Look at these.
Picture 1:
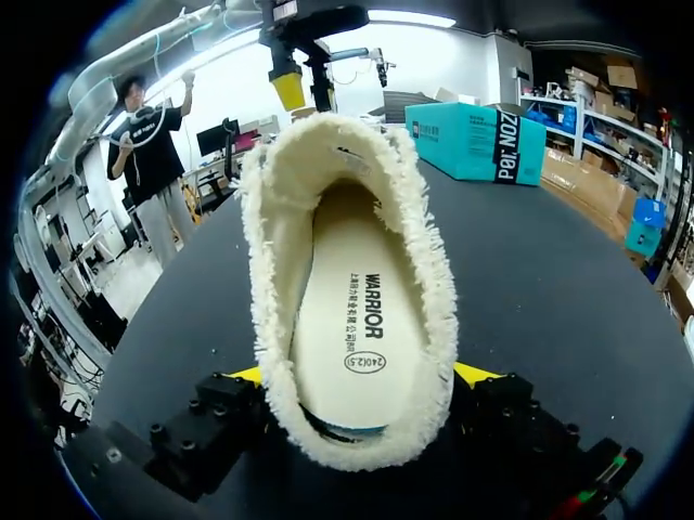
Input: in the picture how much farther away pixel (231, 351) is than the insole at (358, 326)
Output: 27 mm
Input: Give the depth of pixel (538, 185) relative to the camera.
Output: 376 mm
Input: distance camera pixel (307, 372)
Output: 82 mm
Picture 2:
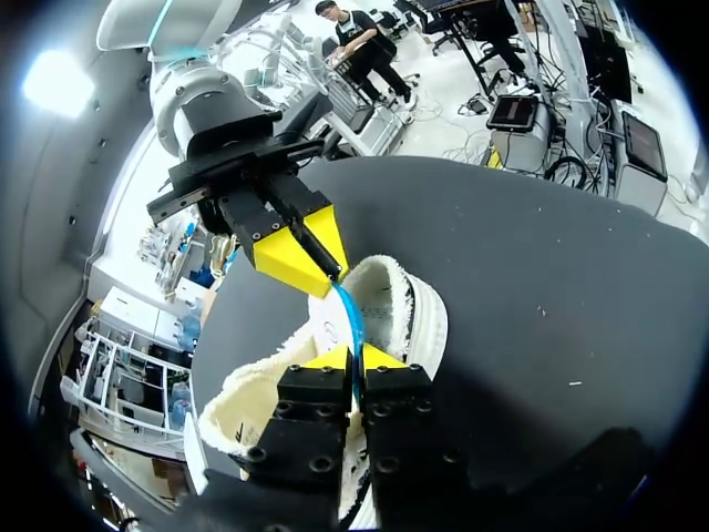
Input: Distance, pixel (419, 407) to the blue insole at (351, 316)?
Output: 50 mm
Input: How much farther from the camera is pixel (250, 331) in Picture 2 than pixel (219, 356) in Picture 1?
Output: 207 mm
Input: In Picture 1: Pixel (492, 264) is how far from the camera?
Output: 175 mm
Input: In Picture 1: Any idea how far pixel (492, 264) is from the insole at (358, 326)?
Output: 141 mm
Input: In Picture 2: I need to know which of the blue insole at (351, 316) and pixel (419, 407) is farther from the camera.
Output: the blue insole at (351, 316)
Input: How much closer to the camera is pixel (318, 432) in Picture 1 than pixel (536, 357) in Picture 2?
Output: 39 mm
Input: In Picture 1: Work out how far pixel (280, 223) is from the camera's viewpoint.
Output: 99 mm
